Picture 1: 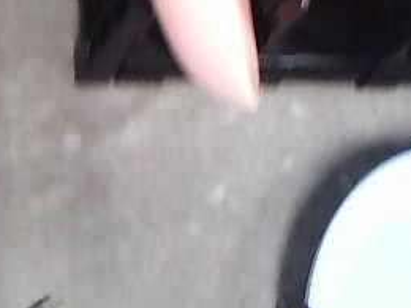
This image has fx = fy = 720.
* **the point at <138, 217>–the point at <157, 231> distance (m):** 0.011
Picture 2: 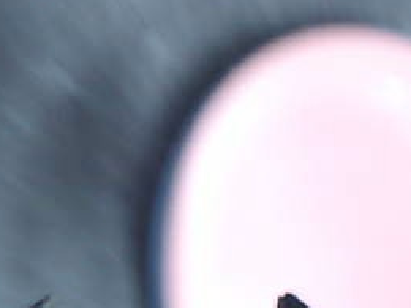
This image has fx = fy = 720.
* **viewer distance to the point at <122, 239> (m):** 0.253
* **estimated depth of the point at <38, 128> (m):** 0.247
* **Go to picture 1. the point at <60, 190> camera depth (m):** 0.315
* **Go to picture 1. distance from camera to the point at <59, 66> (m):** 0.329
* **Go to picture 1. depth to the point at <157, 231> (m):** 0.328
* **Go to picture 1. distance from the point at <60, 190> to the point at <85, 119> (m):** 0.036
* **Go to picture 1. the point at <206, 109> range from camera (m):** 0.356
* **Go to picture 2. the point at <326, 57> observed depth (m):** 0.285
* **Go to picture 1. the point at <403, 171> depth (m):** 0.376
